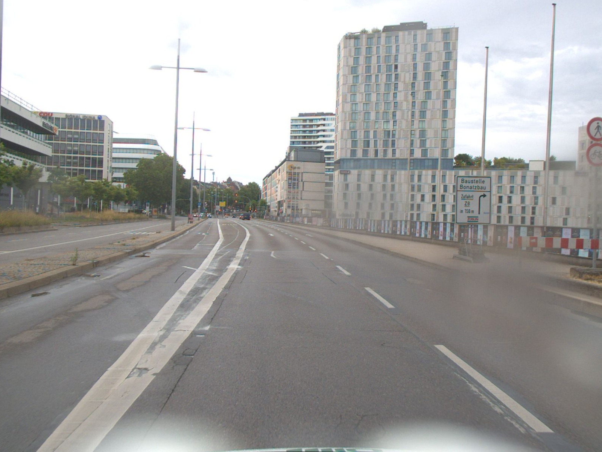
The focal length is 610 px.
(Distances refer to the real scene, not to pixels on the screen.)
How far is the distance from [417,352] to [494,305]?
437 centimetres

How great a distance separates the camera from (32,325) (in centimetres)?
837

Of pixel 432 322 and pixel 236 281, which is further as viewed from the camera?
pixel 236 281

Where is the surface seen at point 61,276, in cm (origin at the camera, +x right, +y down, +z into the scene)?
(-548, 110, 1392)

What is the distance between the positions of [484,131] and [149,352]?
24392 mm

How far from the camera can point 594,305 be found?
10.2 m

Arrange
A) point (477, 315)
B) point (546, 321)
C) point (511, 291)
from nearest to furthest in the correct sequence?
1. point (546, 321)
2. point (477, 315)
3. point (511, 291)

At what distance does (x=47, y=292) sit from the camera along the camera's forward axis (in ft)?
42.2

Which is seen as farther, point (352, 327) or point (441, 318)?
point (441, 318)

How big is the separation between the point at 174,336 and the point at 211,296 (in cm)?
368

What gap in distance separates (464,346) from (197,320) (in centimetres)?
379

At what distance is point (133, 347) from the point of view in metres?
7.07

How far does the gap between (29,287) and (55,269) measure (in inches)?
95.5

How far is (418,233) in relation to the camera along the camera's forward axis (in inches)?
1412

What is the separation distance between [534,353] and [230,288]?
7048mm

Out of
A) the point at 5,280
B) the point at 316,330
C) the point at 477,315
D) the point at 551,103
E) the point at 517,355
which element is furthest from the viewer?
the point at 551,103

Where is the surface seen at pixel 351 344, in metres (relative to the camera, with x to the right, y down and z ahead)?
(0.62, 1.37, 7.36)

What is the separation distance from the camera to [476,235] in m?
27.6

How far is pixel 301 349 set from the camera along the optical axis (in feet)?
23.0

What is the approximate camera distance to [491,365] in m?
6.29

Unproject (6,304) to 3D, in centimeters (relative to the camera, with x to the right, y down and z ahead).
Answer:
(-486, 123, 1005)

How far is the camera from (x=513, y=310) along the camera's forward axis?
33.5ft

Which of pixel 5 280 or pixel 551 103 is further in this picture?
pixel 551 103
